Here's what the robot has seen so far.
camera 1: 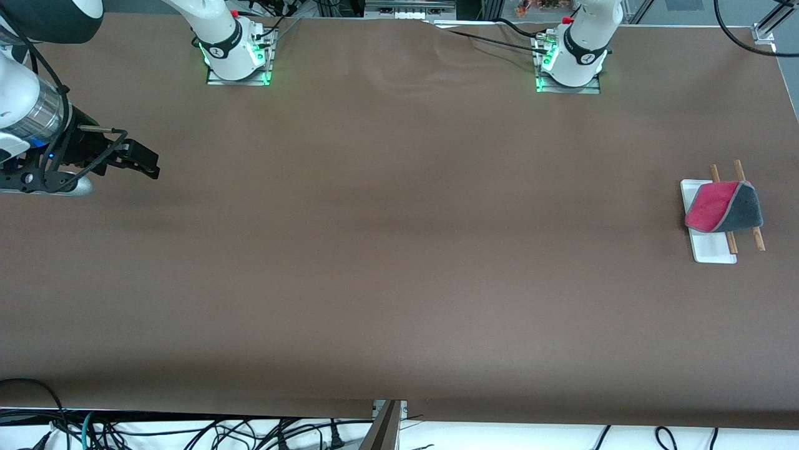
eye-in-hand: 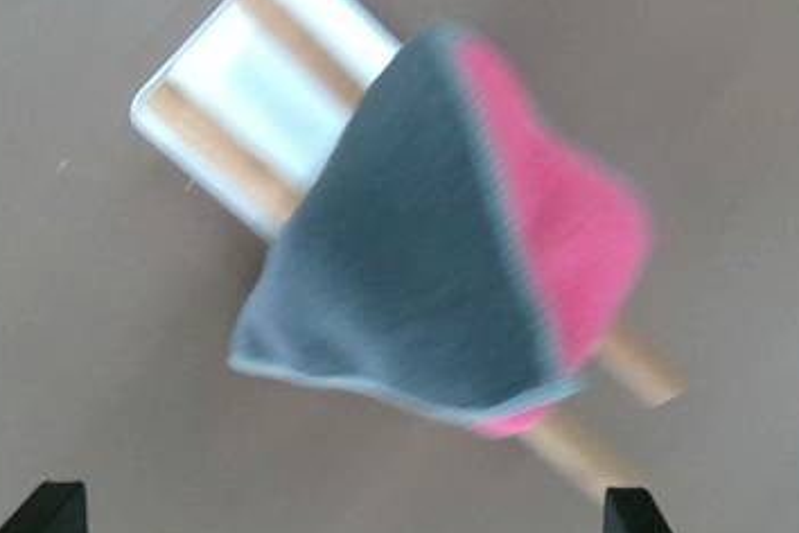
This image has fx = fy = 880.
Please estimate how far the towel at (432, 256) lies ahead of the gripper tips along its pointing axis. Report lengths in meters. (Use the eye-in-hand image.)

0.138m

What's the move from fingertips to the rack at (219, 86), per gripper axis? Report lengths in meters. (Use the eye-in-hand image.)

0.074m to the left, 0.080m up, 0.235m forward

